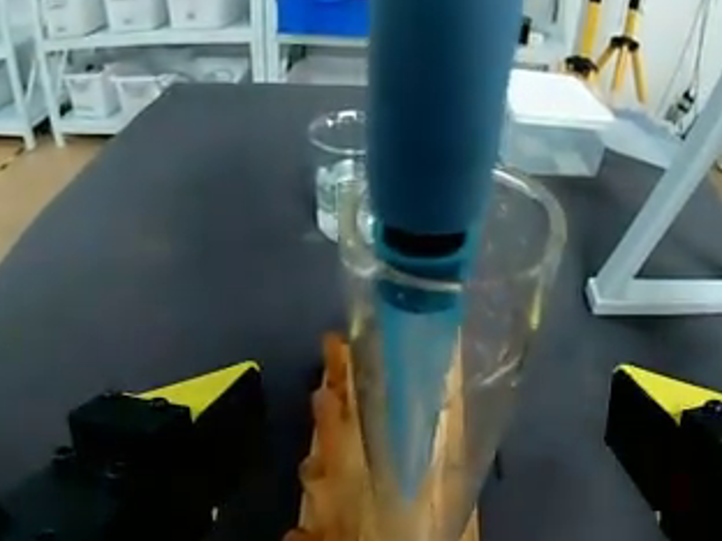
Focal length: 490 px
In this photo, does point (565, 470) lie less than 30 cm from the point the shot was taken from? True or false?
True.
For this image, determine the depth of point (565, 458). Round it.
Looks like 23 cm.
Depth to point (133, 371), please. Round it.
I'd say 28 cm.
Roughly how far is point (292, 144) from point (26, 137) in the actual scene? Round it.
Best guess: 237 cm.
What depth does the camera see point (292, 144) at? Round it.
It's roughly 49 cm from the lens.
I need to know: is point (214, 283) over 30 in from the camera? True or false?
False.
